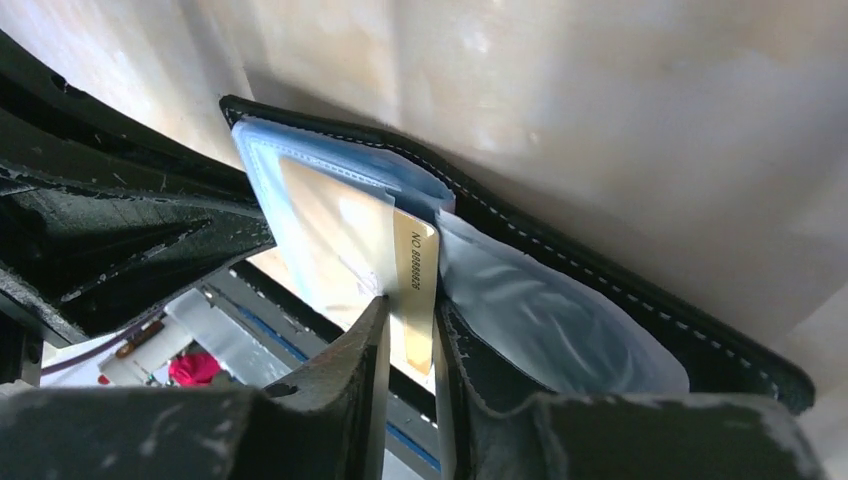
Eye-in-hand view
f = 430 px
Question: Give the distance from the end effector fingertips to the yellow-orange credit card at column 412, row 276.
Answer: 0.029m

